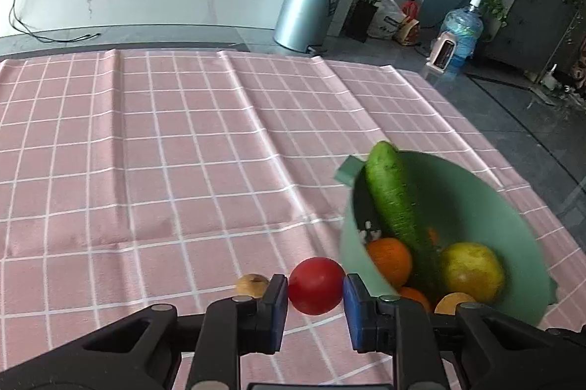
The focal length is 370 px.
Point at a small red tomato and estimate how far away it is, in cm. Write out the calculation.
Pixel: (316, 279)
Endpoints: (311, 315), (319, 257)
Size in the image = √((319 - 311)² + (315 - 257)²) = 59 px
Physical size ≈ 2.7 cm
Depth = focal length · physical size / size in the image = 370 · 2.7 / 59 = 16.9 cm
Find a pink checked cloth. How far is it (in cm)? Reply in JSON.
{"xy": [90, 188], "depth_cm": 28.2}
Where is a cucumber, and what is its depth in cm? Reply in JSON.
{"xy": [385, 170], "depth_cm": 27.4}
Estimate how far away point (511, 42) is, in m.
2.516
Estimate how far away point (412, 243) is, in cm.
27.7
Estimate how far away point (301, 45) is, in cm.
159.6
